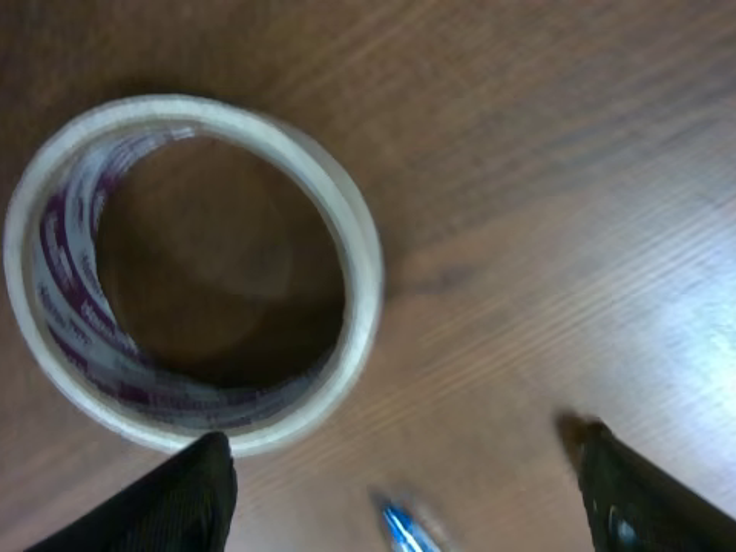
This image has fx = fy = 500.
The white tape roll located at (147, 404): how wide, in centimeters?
9.0
